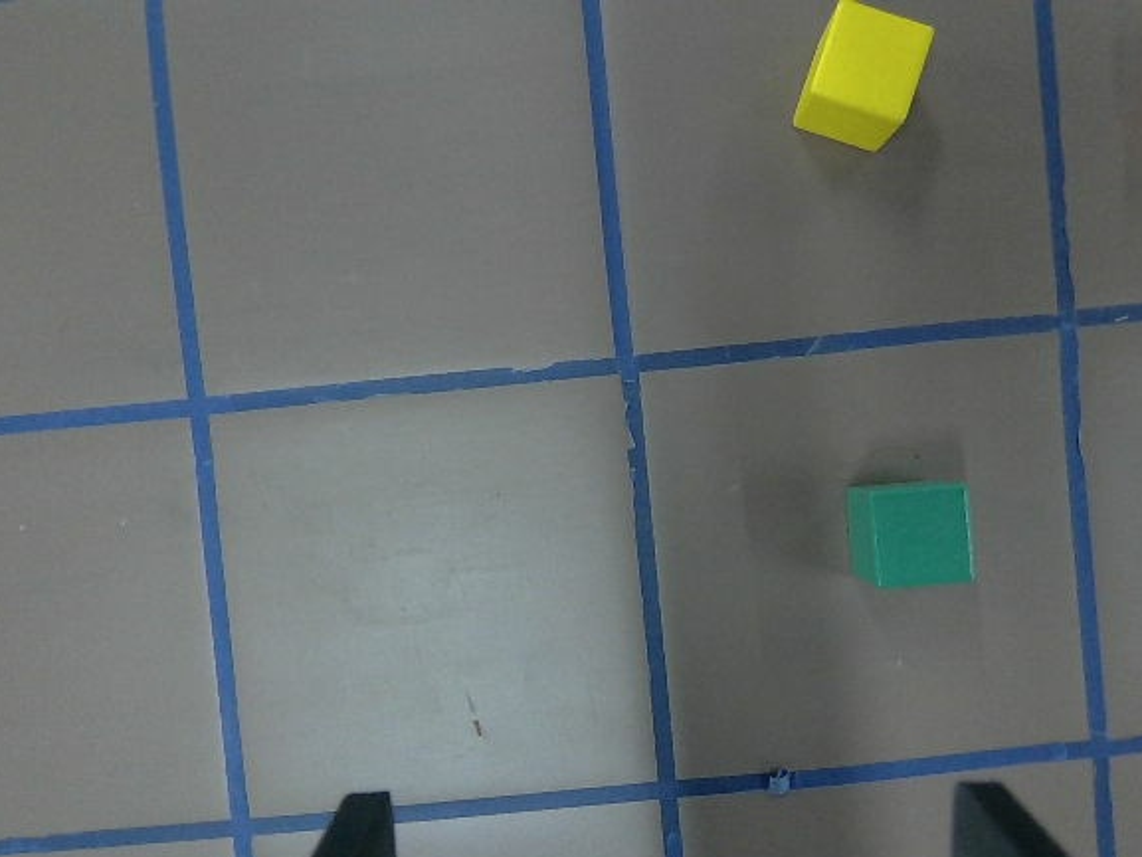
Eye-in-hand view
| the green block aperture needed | 5.9 centimetres |
